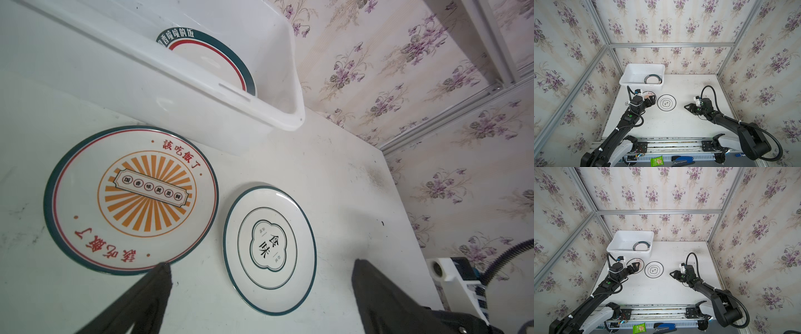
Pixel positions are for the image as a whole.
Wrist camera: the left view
Q: What is the distance that the fingertips are from the sunburst plate near (130, 202)?
A: Right now, the sunburst plate near (130, 202) is 20.8 cm from the gripper tips.
